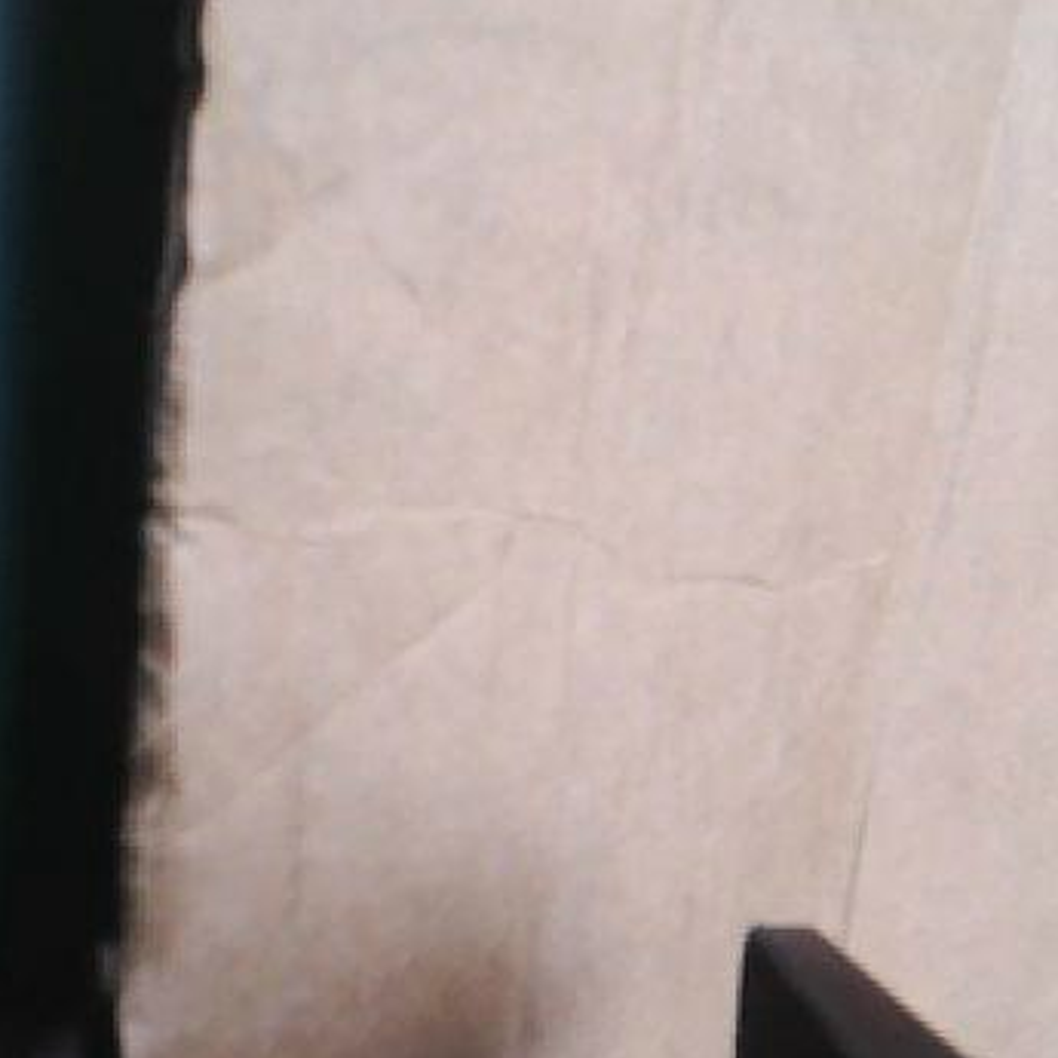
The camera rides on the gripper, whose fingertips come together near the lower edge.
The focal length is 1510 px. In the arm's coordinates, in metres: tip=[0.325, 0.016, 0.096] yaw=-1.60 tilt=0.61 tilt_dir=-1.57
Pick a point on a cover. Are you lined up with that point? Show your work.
Cover: at (522, 697)
Where the gripper would land if lowered straight down: (379, 1003)
Error right in the image ~ 0.016 m
Error up in the image ~ 0.023 m
Image right, in the arm's axes = (cos(yaw), sin(yaw)) = (cos(-1.60), sin(-1.60)) = (-0.029, -1.000)
Image up, in the arm's axes = (-sin(yaw), cos(yaw)) = (1.000, -0.029)
Move = error right * image right + error up * image up = 0.016 * (-0.029, -1.000) + 0.023 * (1.000, -0.029) = (0.023, -0.017) m
New position = tip + move = (0.325, 0.016) + (0.023, -0.017) = (0.348, -0.001) m
Distance to move = sqrt(0.023**2 + (-0.017)**2) = 0.029 m
Lined up (within 0.02 m)? 0.029 >= 0.02, so no
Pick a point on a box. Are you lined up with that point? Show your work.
Box: at (522, 452)
Where the gripper would land if lowered straight down: (379, 1003)
Error right in the image ~ 0.016 m
Error up in the image ~ 0.044 m
Image right, in the arm's axes = (cos(yaw), sin(yaw)) = (cos(-1.60), sin(-1.60)) = (-0.029, -1.000)
Image up, in the arm's axes = (-sin(yaw), cos(yaw)) = (1.000, -0.029)
Move = error right * image right + error up * image up = 0.016 * (-0.029, -1.000) + 0.044 * (1.000, -0.029) = (0.044, -0.017) m
New position = tip + move = (0.325, 0.016) + (0.044, -0.017) = (0.369, -0.001) m
Distance to move = sqrt(0.044**2 + (-0.017)**2) = 0.047 m
Lined up (within 0.02 m)? 0.047 >= 0.02, so no
